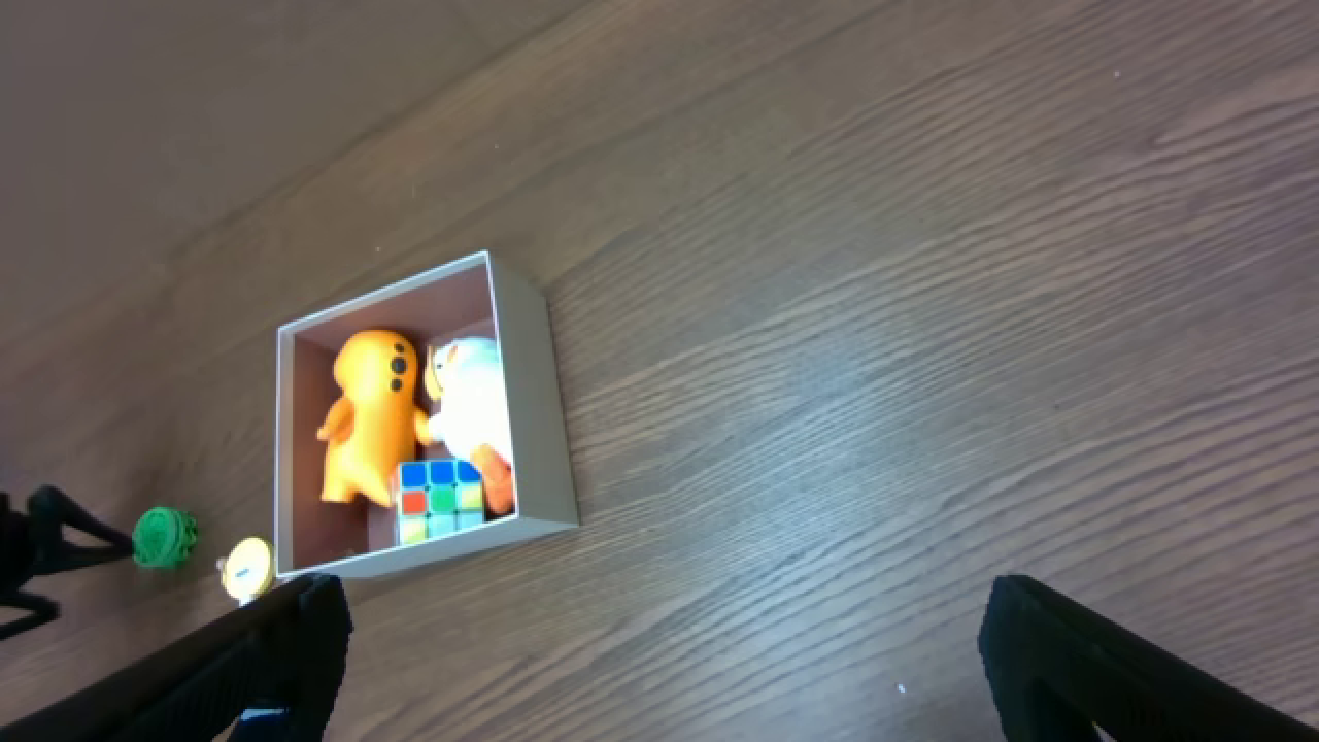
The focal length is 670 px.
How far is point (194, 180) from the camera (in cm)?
67.3
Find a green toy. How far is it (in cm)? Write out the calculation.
Position in the image: (167, 526)
Edges: (164, 508), (164, 567)
Apparent span = 567 - 508 = 59 px
True span ≈ 5.2 cm
Depth = focal length · true span / apparent span = 670 · 5.2 / 59 = 59.1 cm
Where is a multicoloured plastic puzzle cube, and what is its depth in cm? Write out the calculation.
Position in the image: (437, 485)
Edges: (397, 504), (483, 495)
Apparent span = √((483 - 397)² + (504 - 495)²) = 86 px
True span ≈ 6.4 cm
Depth = focal length · true span / apparent span = 670 · 6.4 / 86 = 49.9 cm
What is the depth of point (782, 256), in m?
0.50
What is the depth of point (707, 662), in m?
0.44
